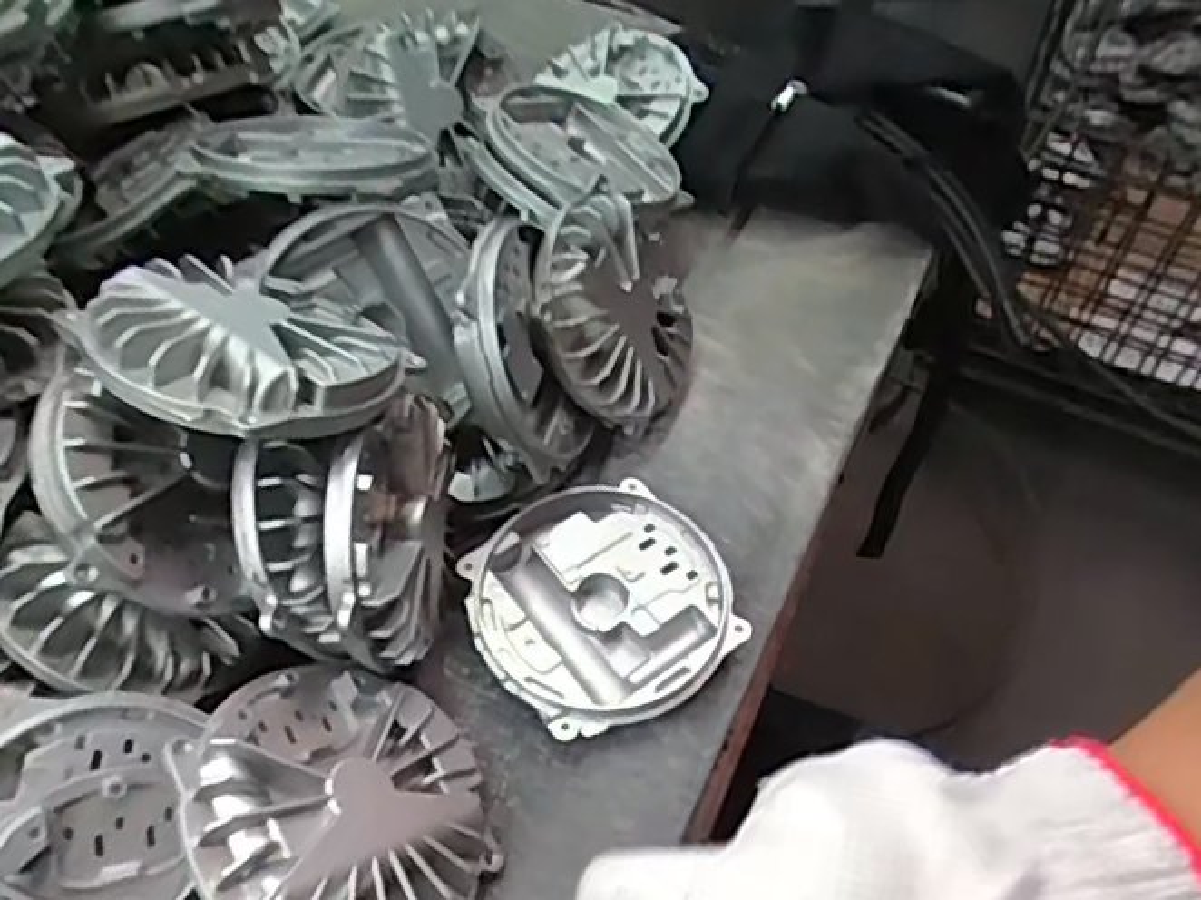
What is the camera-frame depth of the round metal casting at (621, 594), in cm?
43.6
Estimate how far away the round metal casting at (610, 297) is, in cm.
49.3
